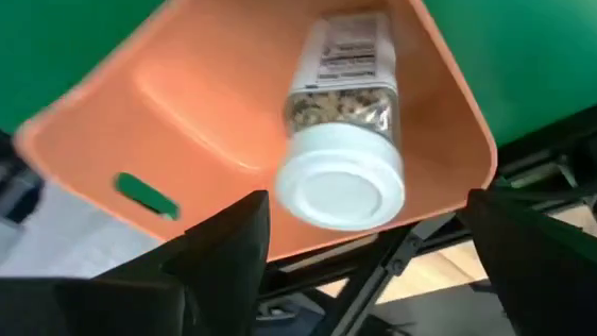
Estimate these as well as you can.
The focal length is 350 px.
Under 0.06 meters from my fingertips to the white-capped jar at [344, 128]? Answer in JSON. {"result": true}
